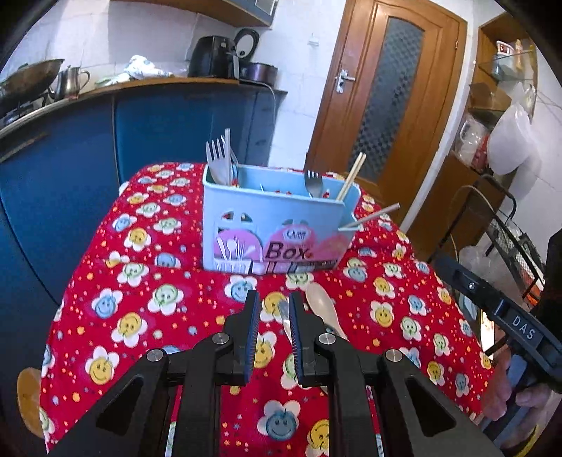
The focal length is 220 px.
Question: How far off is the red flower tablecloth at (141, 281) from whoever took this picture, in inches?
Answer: 8.3

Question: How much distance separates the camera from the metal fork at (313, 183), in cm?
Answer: 26.5

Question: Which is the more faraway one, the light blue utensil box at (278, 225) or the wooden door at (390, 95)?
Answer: wooden door

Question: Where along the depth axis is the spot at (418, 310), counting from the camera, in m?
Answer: 0.252

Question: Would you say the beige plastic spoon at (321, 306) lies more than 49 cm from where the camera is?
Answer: no

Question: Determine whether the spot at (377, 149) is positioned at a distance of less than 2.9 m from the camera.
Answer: yes

